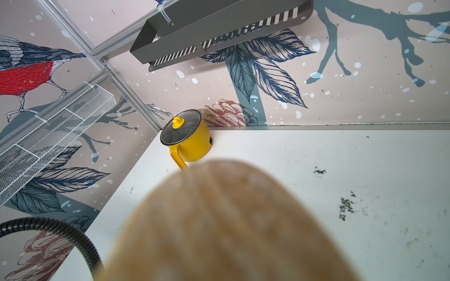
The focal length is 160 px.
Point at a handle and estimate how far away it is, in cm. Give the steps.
Pixel: (174, 148)
Endpoints: (172, 145), (182, 169)
Size in the image = sqrt((182 - 172)^2 + (169 - 145)^2) = 26 px
Actual size ≈ 8.6 cm
Depth = focal length * actual size / size in the image = 160 * 8.6 / 26 = 52.9 cm
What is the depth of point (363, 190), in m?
0.352
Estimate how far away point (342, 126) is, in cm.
47.5
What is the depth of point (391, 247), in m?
0.284
